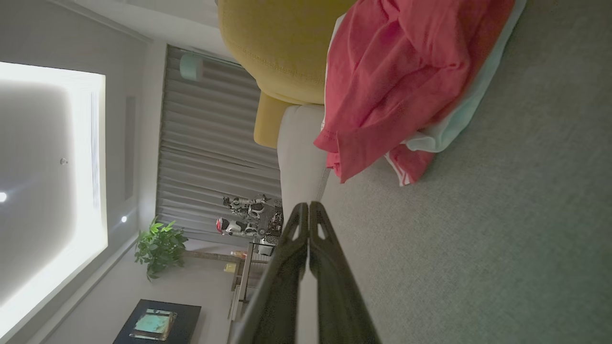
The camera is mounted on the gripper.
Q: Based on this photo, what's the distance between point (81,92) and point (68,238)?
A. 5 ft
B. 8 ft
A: A
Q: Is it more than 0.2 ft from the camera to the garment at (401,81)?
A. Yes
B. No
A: A
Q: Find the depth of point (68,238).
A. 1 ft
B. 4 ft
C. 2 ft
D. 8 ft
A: D
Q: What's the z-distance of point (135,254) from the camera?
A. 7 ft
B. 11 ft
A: B
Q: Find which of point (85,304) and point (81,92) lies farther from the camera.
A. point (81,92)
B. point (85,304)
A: B
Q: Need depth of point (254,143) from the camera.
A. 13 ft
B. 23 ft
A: A
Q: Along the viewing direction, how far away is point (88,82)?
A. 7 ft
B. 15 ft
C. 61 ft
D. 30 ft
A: A
